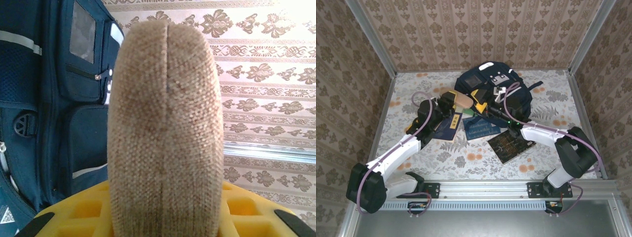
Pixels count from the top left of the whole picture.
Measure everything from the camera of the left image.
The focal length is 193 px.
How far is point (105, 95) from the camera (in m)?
0.39
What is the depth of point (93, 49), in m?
0.35
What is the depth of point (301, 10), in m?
0.40
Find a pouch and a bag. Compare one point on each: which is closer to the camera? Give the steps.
Pouch: at (165, 133), depth ~ 5.2 cm
Bag: at (54, 99), depth ~ 26.1 cm
Comparison: 5.2 < 26.1
Closer to the camera: pouch
